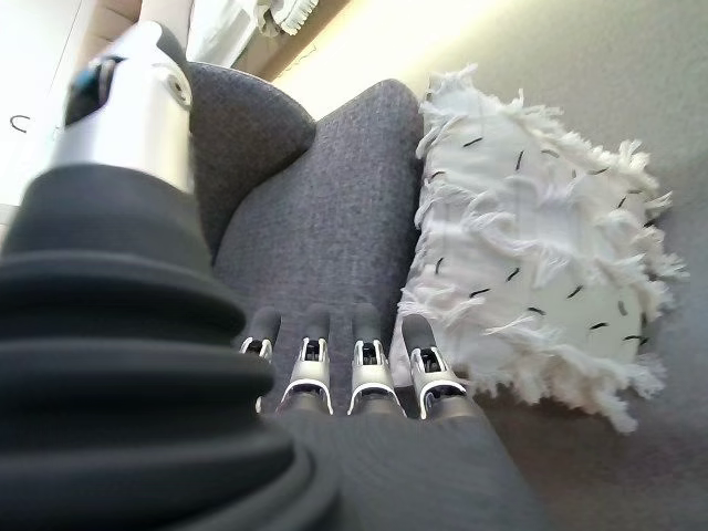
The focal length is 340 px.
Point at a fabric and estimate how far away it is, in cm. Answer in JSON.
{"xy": [537, 254], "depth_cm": 38.5}
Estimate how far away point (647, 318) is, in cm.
47.2
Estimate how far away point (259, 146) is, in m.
0.682
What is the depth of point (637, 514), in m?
0.489
